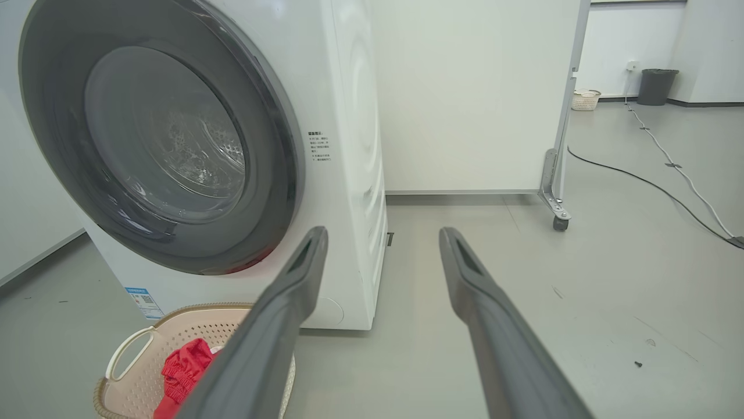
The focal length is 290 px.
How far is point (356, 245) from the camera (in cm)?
55.1
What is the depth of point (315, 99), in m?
0.426
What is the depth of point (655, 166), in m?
1.339
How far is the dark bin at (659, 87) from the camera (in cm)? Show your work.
Physical span ≈ 25.6 cm
Endpoints: (640, 84), (670, 89)
Apparent span = √((670 - 640)² + (89 - 84)²) = 30 px
Depth = focal length · physical span / apparent span = 290 · 25.6 / 30 = 247.5 cm
